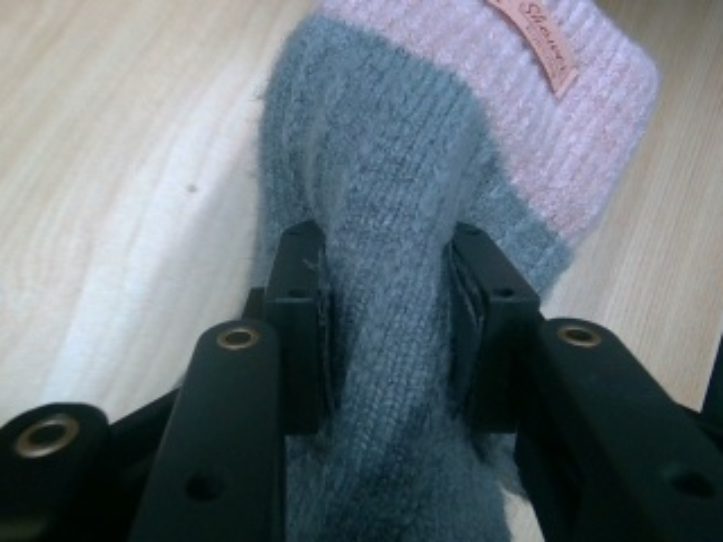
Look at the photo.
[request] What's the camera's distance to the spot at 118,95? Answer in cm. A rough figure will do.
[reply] roughly 22 centimeters
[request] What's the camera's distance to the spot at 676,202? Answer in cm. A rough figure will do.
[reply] roughly 23 centimeters
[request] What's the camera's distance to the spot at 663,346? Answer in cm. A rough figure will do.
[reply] roughly 21 centimeters
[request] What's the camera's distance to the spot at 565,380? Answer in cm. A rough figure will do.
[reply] roughly 7 centimeters
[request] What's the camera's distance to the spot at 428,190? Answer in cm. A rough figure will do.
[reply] roughly 10 centimeters
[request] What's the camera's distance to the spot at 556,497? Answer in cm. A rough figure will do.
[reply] roughly 7 centimeters
